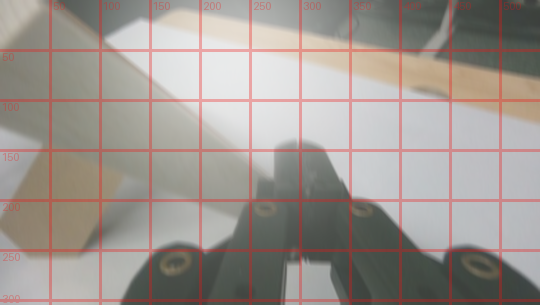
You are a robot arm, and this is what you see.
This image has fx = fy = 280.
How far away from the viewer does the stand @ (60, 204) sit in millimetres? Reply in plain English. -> That's 192 mm.
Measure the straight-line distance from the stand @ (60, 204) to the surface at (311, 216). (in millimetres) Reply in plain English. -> Best guess: 194 mm.
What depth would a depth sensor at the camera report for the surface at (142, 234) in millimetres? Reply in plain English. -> Looks like 230 mm.
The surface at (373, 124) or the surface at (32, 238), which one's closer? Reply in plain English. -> The nearer one is the surface at (32, 238).
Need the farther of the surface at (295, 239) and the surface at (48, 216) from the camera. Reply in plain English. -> I think the surface at (48, 216).
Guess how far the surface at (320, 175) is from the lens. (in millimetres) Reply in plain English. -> I'd say 85 mm.
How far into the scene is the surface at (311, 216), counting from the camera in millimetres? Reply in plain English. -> The surface at (311, 216) sits about 80 mm away.
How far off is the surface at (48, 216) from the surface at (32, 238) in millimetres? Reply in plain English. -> 35 mm or so.
